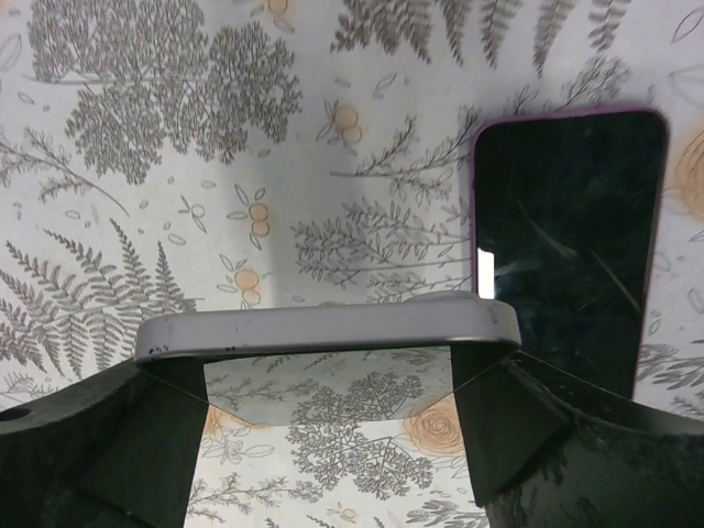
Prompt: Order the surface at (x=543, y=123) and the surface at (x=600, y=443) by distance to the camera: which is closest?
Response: the surface at (x=600, y=443)

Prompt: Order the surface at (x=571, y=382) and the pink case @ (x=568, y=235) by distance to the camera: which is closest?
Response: the surface at (x=571, y=382)

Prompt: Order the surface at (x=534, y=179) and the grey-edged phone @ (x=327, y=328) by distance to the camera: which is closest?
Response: the grey-edged phone @ (x=327, y=328)

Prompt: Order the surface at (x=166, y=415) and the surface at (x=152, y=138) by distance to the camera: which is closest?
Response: the surface at (x=166, y=415)

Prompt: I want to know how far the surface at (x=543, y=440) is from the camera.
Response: approx. 8.1 cm

